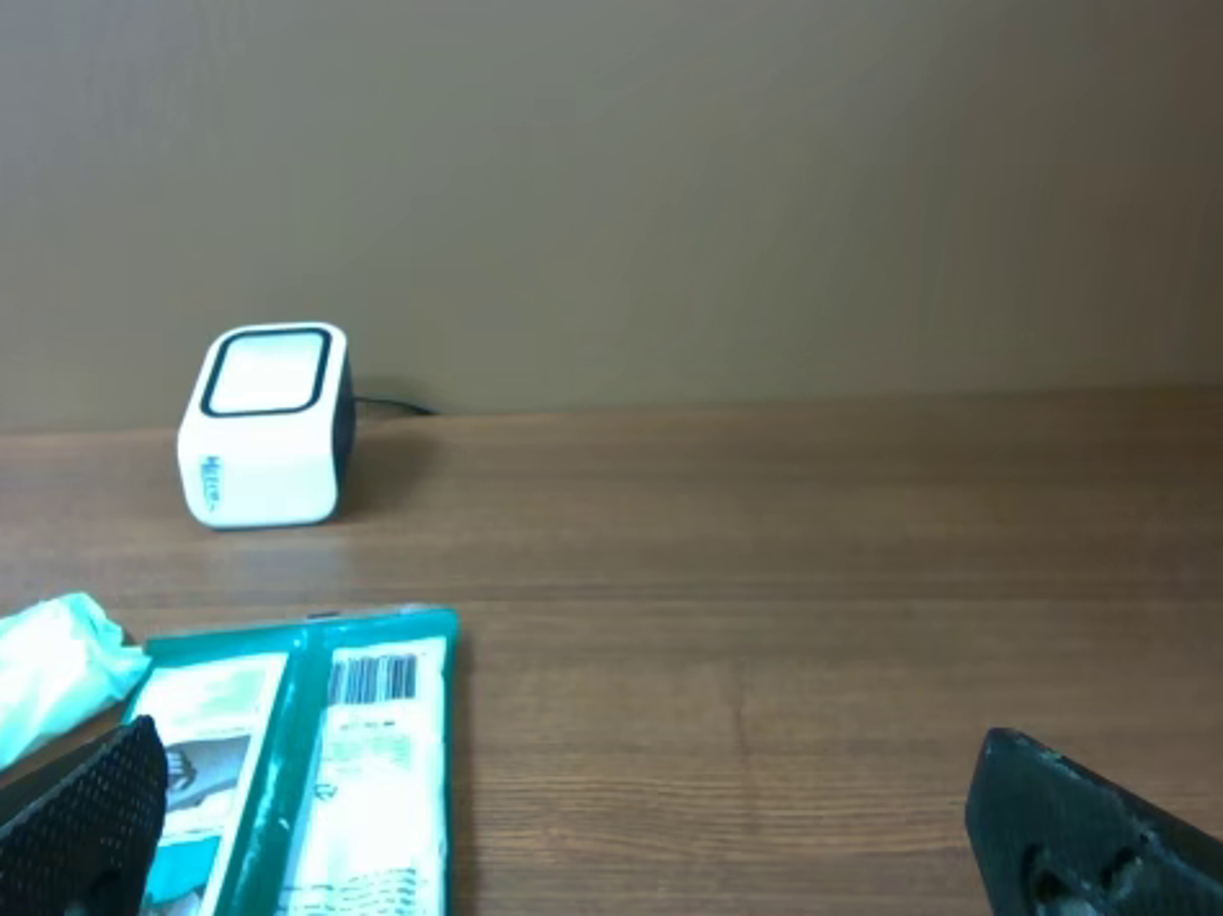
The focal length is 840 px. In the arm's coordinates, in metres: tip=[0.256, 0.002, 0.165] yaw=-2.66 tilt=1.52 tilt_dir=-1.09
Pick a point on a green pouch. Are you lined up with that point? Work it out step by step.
Green pouch: at (298, 708)
Spot straight below the gripper: below the image
Offset right in the image ≈ -0.115 m
Offset up in the image ≈ 0.182 m
Image right, in the arm's axes = (cos(yaw), sin(yaw)) = (cos(-2.66), sin(-2.66)) = (-0.886, -0.463)
Image up, in the arm's axes = (-sin(yaw), cos(yaw)) = (0.463, -0.886)
Move = offset right * image right + offset up * image up = -0.115 * (-0.886, -0.463) + 0.182 * (0.463, -0.886) = (0.186, -0.108) m
Goal = tip + move = (0.256, 0.002) + (0.186, -0.108) = (0.442, -0.106) m
Distance to move = sqrt(0.186^2 + (-0.108)^2) = 0.215 m
Lined up (within 0.02 m)? 0.215 >= 0.02, so no
